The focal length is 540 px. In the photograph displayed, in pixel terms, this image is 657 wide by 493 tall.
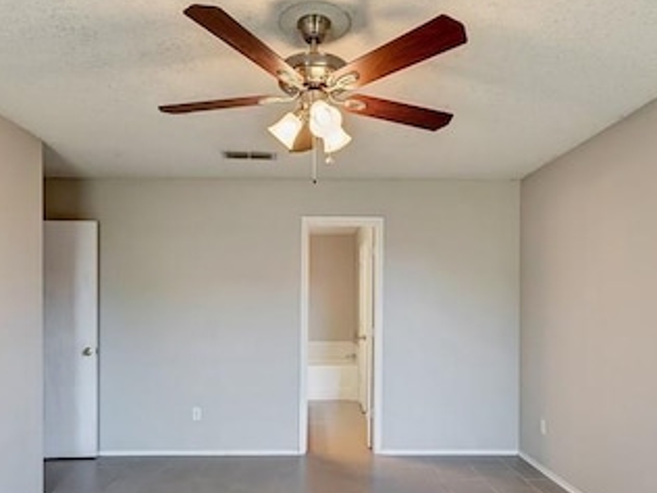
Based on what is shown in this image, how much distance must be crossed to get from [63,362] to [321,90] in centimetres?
349

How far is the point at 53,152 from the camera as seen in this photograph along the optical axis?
3839 millimetres

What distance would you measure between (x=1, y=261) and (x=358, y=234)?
16.6 ft

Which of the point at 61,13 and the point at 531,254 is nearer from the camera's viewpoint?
the point at 61,13

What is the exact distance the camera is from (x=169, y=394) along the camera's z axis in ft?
14.6

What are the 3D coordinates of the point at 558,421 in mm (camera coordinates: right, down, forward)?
(1669, 1283, 3818)

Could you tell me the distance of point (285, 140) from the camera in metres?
2.31

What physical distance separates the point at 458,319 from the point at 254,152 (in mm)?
2180

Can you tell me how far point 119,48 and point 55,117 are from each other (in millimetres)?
1049

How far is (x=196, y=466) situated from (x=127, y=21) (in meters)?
3.27

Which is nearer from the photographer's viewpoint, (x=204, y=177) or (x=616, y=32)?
(x=616, y=32)

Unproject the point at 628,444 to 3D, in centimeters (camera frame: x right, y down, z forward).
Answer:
(168, 112, 294)

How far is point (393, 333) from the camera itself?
455cm

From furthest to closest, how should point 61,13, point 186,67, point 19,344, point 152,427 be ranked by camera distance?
1. point 152,427
2. point 19,344
3. point 186,67
4. point 61,13

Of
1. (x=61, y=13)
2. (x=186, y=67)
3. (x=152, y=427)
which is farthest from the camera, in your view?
(x=152, y=427)

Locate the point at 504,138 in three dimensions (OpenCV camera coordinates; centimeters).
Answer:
(111, -66, 354)

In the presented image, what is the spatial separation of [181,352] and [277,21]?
3.15 m

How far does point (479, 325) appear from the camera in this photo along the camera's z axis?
458 cm

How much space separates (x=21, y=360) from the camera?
3.16m

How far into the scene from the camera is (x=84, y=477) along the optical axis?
3.82 metres

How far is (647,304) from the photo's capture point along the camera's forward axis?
9.39 feet

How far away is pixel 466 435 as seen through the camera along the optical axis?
14.7 feet

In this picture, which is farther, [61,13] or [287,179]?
[287,179]
